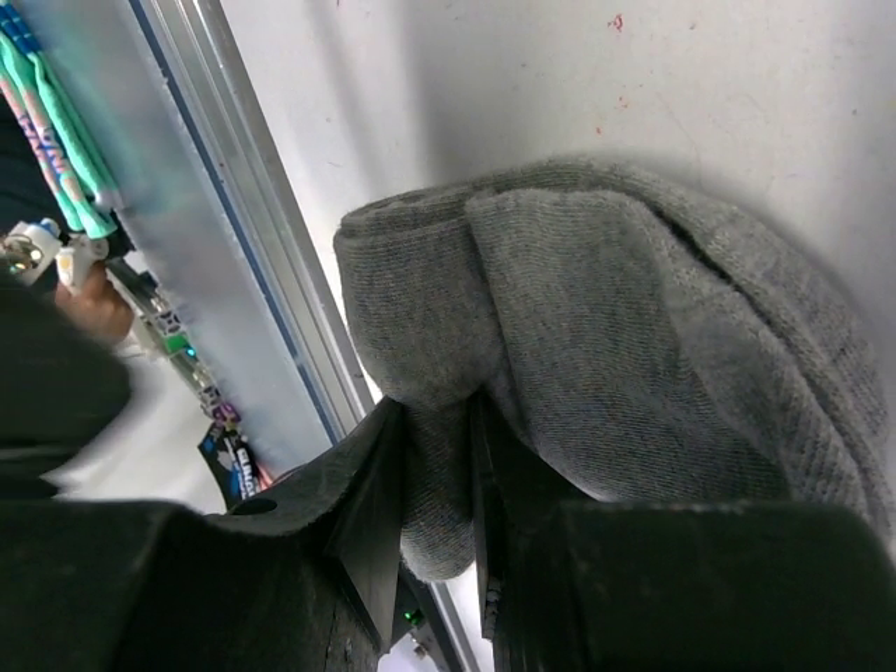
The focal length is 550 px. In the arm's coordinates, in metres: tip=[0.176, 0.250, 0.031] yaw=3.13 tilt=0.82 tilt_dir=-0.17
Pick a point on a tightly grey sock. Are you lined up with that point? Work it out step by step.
Tightly grey sock: pixel (674, 357)
Going straight down, the gripper lands at: (501, 358)
Error right in the picture ≈ 0.050 m
Error up in the picture ≈ 0.047 m
Picture right, in the arm's axes = (cos(yaw), sin(yaw)) = (cos(3.13), sin(3.13)) = (-1.000, 0.012)
Picture up, in the arm's axes = (-sin(yaw), cos(yaw)) = (-0.012, -1.000)
Move = error right × picture right + error up × picture up = 0.050 × (-1.000, 0.012) + 0.047 × (-0.012, -1.000) = (-0.051, -0.046) m
New position = tip + move = (0.176, 0.250) + (-0.051, -0.046) = (0.125, 0.204) m
Distance to move = √((-0.051)² + (-0.046)²) = 0.069 m
Lined up (within 0.02 m)? 0.069 ≥ 0.02, so no
